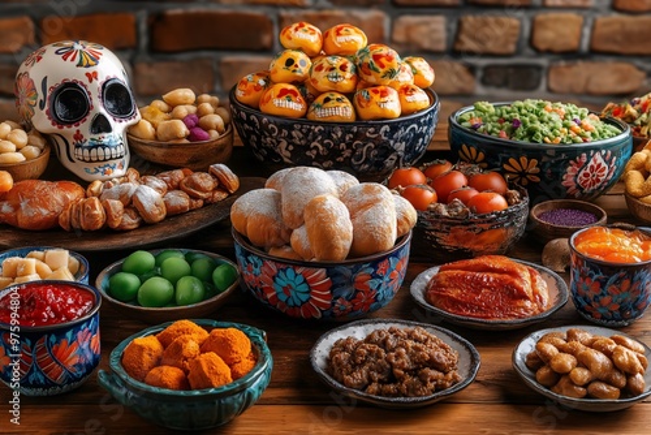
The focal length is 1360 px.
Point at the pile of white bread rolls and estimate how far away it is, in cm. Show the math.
Location: (322, 215)
Edges: (231, 212), (417, 218)
Size in pixels = √((417 - 231)² + (218 - 212)²) = 186 px
Physical size ≈ 18.6 cm
Distance from the camera = focal length · physical size / size in pixels = 1360 · 18.6 / 186 = 136.0 cm
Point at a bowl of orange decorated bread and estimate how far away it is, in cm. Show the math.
Location: (336, 103)
Edges: (229, 98), (438, 108)
Size in pixels = √((438 - 229)² + (108 - 98)²) = 209 px
Physical size ≈ 24.8 cm
Distance from the camera = focal length · physical size / size in pixels = 1360 · 24.8 / 209 = 161.4 cm
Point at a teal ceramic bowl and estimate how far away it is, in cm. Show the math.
Location: (546, 160)
Edges: (451, 147), (623, 171)
Size in pixels = √((623 - 451)² + (171 - 147)²) = 174 px
Physical size ≈ 20.5 cm
Distance from the camera = focal length · physical size / size in pixels = 1360 · 20.5 / 174 = 160.2 cm
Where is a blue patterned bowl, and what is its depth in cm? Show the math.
Location: (336, 140)
Edges: (240, 137), (427, 142)
Size in pixels = √((427 - 240)² + (142 - 137)²) = 187 px
Physical size ≈ 22.4 cm
Distance from the camera = focal length · physical size / size in pixels = 1360 · 22.4 / 187 = 162.9 cm
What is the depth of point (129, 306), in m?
1.355
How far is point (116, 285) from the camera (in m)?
1.384
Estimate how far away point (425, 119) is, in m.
1.630
